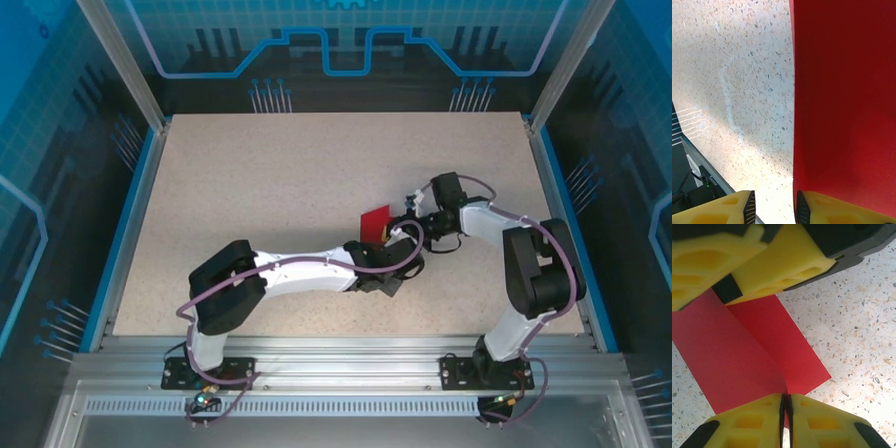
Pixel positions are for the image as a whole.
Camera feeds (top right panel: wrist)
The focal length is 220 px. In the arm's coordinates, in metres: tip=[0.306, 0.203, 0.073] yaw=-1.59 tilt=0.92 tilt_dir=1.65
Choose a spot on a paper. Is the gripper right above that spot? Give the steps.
Paper: pixel (865, 97)
Going straight down, the gripper lands at: (864, 144)
Offset right in the image ≈ -0.006 m
Offset up in the image ≈ 0.028 m
Image right, in the arm's axes = (cos(yaw), sin(yaw)) = (cos(-1.59), sin(-1.59)) = (-0.019, -1.000)
Image up, in the arm's axes = (-sin(yaw), cos(yaw)) = (1.000, -0.019)
Move = offset right × image right + offset up × image up = -0.006 × (-0.019, -1.000) + 0.028 × (1.000, -0.019) = (0.028, 0.005) m
New position = tip + move = (0.306, 0.203) + (0.028, 0.005) = (0.334, 0.208) m
Length of the move = √(0.028² + 0.005²) = 0.028 m
Lined up (within 0.02 m)? 0.028 ≥ 0.02, so no
